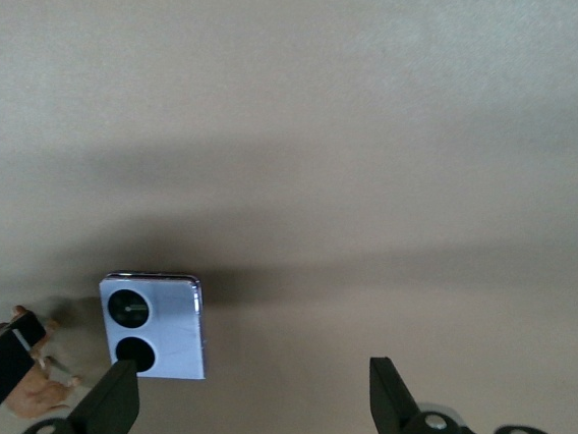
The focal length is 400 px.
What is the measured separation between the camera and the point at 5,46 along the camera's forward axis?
254 mm

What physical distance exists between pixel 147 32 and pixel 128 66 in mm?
25

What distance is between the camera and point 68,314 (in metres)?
0.31

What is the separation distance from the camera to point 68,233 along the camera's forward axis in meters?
0.29

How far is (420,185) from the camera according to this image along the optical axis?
0.866 ft

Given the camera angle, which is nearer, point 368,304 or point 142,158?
point 142,158

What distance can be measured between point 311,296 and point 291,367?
0.07 meters

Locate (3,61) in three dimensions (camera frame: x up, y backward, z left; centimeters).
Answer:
(10.3, -25.6, 19.0)

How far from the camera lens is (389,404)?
12.2 centimetres

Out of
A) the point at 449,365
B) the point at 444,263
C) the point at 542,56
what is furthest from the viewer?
the point at 449,365

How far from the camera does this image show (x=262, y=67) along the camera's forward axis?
249 mm

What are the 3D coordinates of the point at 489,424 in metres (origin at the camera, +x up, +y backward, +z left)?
(-0.166, -0.315, -0.161)

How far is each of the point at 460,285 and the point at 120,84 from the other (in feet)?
0.89

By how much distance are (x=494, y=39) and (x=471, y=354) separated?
0.717ft

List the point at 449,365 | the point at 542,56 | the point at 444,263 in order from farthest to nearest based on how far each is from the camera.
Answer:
the point at 449,365
the point at 444,263
the point at 542,56

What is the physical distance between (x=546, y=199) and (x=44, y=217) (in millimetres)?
353

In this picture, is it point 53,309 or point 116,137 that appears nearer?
point 116,137

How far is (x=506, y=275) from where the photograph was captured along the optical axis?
0.28 metres

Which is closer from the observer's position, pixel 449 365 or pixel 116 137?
pixel 116 137

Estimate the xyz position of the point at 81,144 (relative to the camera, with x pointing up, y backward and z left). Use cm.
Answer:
(5.1, -26.9, 14.4)

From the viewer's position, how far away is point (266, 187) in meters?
0.27

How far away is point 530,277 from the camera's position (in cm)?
27.7

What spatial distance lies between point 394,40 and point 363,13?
2.4cm
